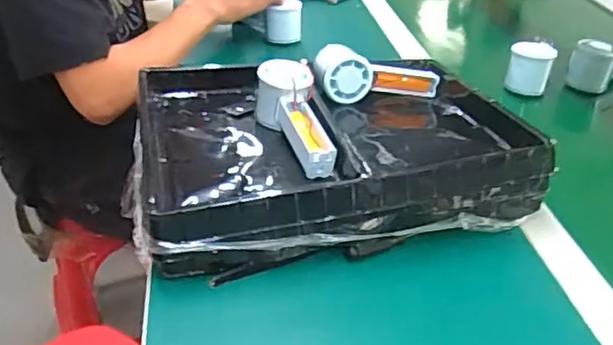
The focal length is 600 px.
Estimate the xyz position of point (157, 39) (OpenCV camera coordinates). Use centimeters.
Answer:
(-21.0, -18.8, 84.6)

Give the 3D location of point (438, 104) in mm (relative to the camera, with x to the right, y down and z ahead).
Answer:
(159, -82, 727)

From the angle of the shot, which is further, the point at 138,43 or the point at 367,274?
the point at 138,43

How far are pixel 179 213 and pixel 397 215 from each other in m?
0.190

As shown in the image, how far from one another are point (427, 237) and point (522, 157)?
11.3 centimetres

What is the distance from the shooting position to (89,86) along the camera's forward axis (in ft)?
2.511

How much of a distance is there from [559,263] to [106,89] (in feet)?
1.873

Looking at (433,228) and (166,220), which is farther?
(433,228)

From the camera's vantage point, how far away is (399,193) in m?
0.521

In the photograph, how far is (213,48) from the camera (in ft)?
3.287

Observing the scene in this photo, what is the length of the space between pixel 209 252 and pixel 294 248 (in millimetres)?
73

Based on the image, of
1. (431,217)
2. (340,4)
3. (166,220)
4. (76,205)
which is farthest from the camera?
(340,4)

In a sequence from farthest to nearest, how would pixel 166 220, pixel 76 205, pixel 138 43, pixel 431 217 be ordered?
pixel 76 205 > pixel 138 43 > pixel 431 217 > pixel 166 220

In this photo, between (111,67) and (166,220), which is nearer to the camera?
(166,220)

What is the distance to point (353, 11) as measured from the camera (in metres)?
1.147

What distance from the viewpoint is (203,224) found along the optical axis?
491mm

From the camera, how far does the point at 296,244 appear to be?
0.518 meters

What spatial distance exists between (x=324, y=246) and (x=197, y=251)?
0.110 meters

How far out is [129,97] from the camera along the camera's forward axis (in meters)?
0.782

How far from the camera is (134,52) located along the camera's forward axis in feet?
2.663

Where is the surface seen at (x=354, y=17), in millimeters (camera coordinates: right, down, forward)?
(91, -295, 1145)

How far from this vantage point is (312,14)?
1.134m

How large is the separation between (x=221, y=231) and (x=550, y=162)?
1.000 ft
